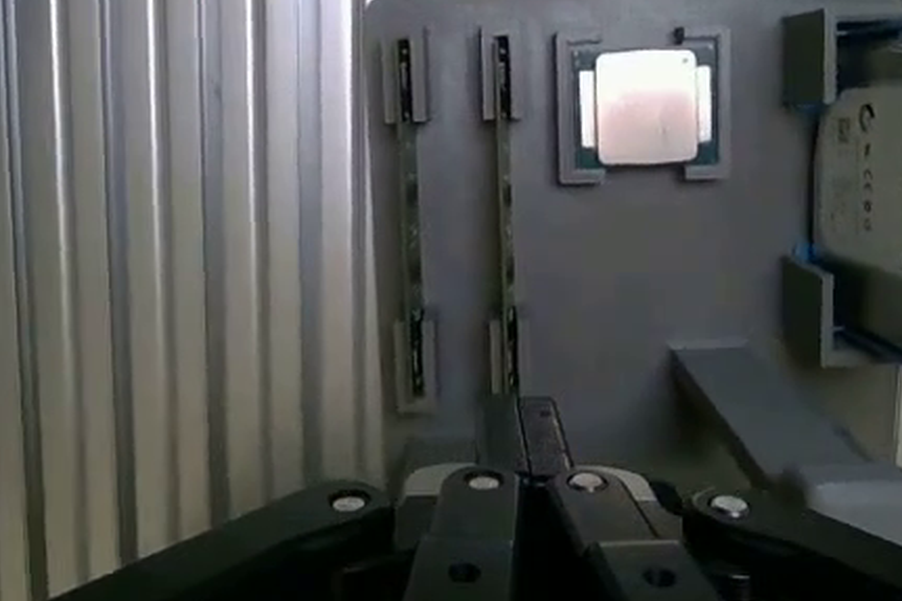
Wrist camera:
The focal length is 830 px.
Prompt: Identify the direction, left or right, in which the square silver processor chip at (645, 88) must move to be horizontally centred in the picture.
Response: left

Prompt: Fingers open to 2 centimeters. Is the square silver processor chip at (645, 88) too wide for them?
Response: Yes

